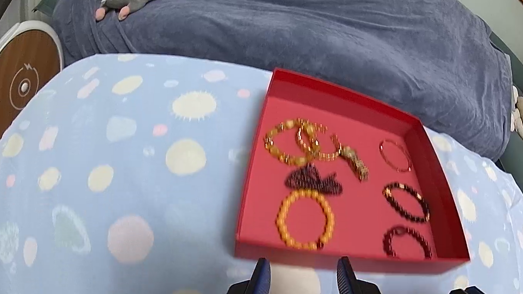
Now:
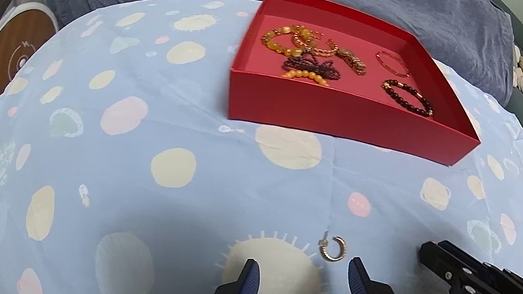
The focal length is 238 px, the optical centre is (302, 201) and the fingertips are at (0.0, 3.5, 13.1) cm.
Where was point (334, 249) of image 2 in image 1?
out of view
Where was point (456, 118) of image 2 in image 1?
[451, 228]
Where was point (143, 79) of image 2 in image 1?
[142, 193]
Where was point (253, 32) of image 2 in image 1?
[255, 135]
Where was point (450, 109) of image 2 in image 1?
[446, 216]
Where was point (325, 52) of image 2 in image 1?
[329, 156]
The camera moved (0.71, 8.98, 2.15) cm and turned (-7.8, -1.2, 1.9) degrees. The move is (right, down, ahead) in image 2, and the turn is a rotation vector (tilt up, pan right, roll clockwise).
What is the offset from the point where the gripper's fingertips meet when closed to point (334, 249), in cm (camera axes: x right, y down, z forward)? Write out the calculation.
In image 1: out of view, so can't triangulate
Depth by eye ≈ 15.5 cm
Right of the camera = (x - centre x) × depth / focal length = (334 - 302) × 15.5 / 238 = 2.1 cm
Down from the camera = (y - centre y) × depth / focal length = (249 - 201) × 15.5 / 238 = 3.1 cm
Offset = (right, down, depth) - fingertips = (2.1, 3.1, 15.5) - (0.0, 3.5, 13.1) = (2.1, -0.4, 2.4) cm
Between the fingers? no
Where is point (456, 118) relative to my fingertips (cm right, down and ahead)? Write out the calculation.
In image 1: (451, 228)
Lens distortion: too large to triangulate
Depth by eye ≈ 22.0 cm
Right of the camera ≈ 17.8 cm
Down from the camera ≈ -9.6 cm
Offset = (right, down, depth) - fingertips = (17.8, -9.6, 22.0) - (0.0, 3.5, 13.1) = (17.8, -13.1, 8.9) cm
Between the fingers? no
